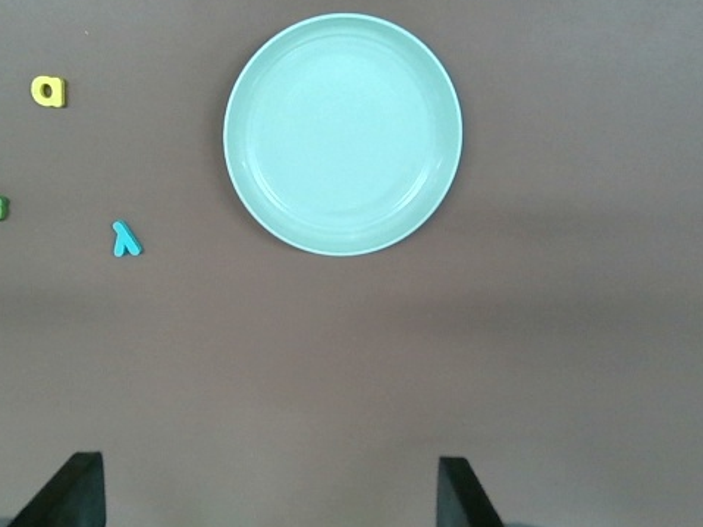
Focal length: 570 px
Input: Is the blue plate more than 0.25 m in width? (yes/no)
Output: no
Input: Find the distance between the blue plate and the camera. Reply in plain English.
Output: Estimated at 0.488 m.
